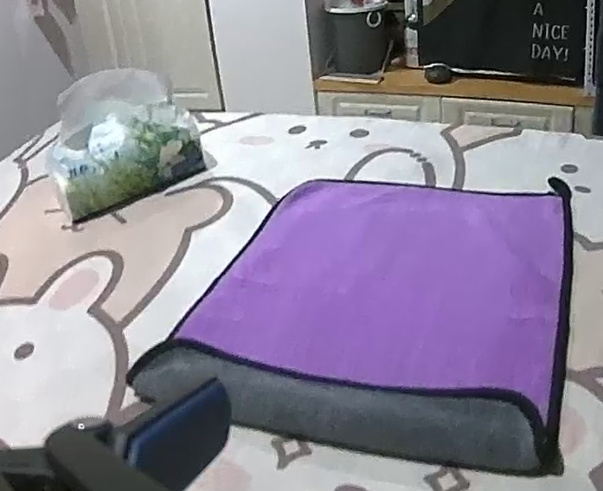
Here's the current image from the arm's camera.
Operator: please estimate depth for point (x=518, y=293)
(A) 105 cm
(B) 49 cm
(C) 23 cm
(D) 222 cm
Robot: B
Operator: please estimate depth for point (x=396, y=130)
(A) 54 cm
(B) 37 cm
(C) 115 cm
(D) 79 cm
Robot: D
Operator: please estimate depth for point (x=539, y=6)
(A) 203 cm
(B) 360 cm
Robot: A
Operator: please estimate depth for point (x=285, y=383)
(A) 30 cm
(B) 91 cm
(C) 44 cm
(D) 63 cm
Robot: C
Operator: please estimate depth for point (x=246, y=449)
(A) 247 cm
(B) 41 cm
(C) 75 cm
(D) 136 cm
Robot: B
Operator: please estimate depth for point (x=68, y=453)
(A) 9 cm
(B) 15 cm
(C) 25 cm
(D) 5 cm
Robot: A
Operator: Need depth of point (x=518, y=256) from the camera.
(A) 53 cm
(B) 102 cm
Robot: A
